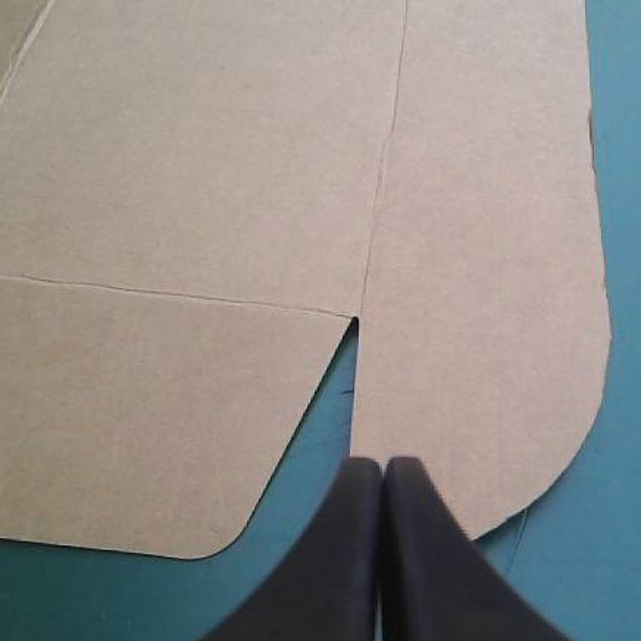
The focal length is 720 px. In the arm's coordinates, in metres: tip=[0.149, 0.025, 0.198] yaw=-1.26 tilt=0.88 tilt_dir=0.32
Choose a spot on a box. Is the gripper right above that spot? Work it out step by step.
Box: at (200, 177)
Where the gripper would land: (374, 616)
Error right in the picture ≈ -0.079 m
Error up in the picture ≈ 0.173 m
Picture right, in the arm's axes = (cos(yaw), sin(yaw)) = (cos(-1.26), sin(-1.26)) = (0.306, -0.952)
Picture up, in the arm's axes = (-sin(yaw), cos(yaw)) = (0.952, 0.306)
Move = error right * picture right + error up * picture up = -0.079 * (0.306, -0.952) + 0.173 * (0.952, 0.306) = (0.141, 0.128) m
New position = tip + move = (0.149, 0.025) + (0.141, 0.128) = (0.290, 0.153) m
Distance to move = sqrt(0.141^2 + 0.128^2) = 0.190 m
Lined up (within 0.02 m)? 0.190 >= 0.02, so no
